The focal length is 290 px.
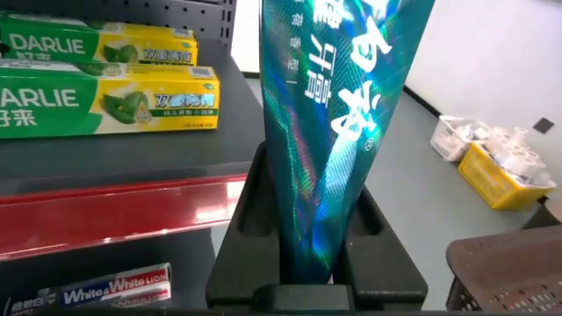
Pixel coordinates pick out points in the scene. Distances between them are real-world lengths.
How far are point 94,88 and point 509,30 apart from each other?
2.39 metres

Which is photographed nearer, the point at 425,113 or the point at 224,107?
the point at 224,107

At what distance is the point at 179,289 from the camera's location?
0.54 m

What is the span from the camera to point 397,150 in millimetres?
1945

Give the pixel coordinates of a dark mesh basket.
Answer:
(504, 269)

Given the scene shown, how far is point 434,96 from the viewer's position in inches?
94.00

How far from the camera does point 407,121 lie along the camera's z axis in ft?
7.37

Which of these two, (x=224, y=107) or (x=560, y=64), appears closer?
(x=224, y=107)

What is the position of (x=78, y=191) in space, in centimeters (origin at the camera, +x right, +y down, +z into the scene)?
(-13.3, 2.3, 18.9)

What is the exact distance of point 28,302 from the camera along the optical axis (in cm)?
46.9

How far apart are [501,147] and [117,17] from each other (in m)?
1.95

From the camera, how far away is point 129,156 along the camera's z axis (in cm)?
21.9

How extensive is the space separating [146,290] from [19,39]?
16.88 inches

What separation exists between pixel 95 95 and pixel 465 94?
8.110 ft

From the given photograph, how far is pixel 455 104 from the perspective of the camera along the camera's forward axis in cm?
219.6

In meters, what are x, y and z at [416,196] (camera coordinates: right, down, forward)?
(0.776, 0.219, 1.623)

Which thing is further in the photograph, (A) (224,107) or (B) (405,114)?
(B) (405,114)

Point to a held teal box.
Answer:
(345, 104)

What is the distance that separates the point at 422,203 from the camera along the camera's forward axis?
5.191 ft
